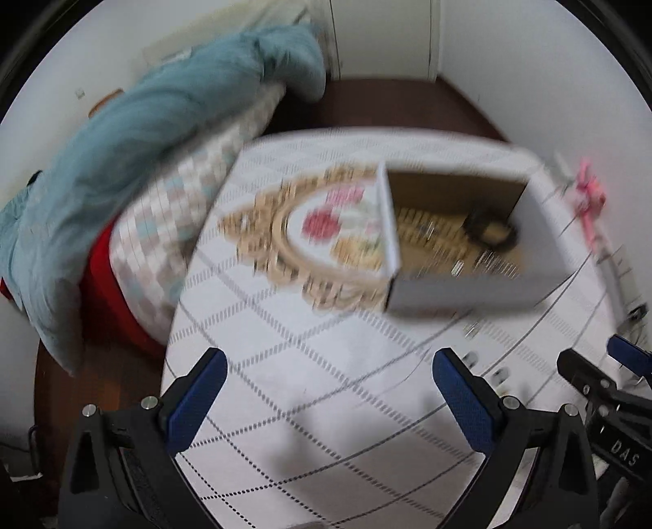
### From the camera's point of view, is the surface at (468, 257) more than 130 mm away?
Yep

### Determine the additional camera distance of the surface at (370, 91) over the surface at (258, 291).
1189 mm

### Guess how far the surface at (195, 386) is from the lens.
77 mm

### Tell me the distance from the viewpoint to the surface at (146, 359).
682 mm

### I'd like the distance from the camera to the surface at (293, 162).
344 mm

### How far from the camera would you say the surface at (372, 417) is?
179 mm

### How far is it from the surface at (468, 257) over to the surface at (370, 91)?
1794 mm

